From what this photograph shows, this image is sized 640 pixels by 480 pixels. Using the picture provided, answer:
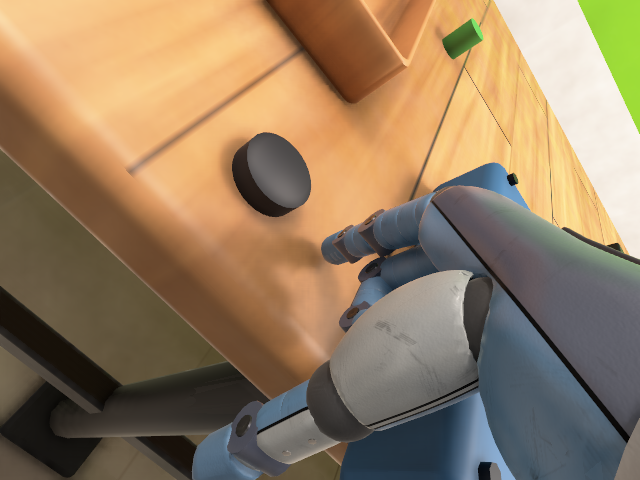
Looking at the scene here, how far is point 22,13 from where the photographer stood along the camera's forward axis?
0.433ft

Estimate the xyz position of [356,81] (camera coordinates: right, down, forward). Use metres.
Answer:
(0.022, -0.095, 0.247)

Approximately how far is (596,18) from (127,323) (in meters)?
1.83

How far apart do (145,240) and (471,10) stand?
0.65 m

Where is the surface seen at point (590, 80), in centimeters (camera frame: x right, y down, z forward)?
(106.7, -62.9, 161.7)

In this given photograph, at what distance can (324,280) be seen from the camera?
0.19 m

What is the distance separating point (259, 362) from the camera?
176mm

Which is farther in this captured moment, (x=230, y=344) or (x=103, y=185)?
(x=230, y=344)

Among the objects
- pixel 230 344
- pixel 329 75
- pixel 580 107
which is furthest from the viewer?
pixel 580 107

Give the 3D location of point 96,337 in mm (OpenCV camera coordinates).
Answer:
(-436, 190, 800)

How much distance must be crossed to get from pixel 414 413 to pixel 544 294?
0.04m

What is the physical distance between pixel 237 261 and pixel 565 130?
1993 mm

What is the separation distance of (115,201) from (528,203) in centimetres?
47.8

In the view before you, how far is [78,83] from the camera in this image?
138 mm

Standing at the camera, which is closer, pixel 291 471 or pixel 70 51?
pixel 70 51

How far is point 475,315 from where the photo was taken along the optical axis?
2.97 inches

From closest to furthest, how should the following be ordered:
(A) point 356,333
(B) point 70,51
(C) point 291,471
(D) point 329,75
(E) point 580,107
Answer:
(A) point 356,333
(B) point 70,51
(D) point 329,75
(C) point 291,471
(E) point 580,107

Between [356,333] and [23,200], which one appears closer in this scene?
[356,333]

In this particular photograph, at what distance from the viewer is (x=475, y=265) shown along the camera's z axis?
84mm

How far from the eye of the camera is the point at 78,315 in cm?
79.0

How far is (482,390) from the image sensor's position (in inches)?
2.81

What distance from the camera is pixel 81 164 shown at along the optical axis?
139 mm

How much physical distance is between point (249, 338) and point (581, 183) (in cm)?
88.5
